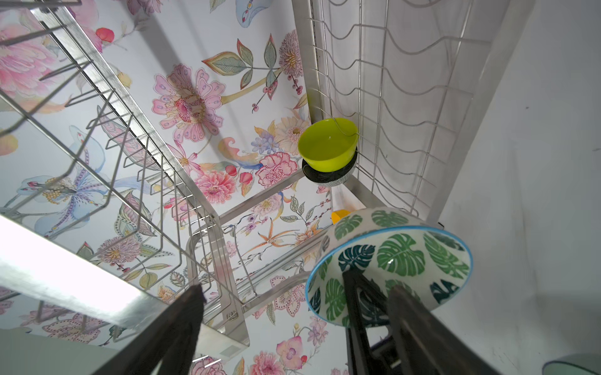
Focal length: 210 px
Q: What's the left-right separation from the fingertips to the leaf-print bowl near [380, 241]?
A: 85mm to the right
Q: What's the left-right separation from the fingertips to the lime-green bowl near [326, 143]?
A: 72mm to the right
Q: Going 800mm along the direction the fingers point: short of the lime-green bowl near [326, 143] still? Yes or no?
A: no
Q: how far in front of the tool tip is the leaf-print bowl near [380, 241], along the approach
A: 89mm
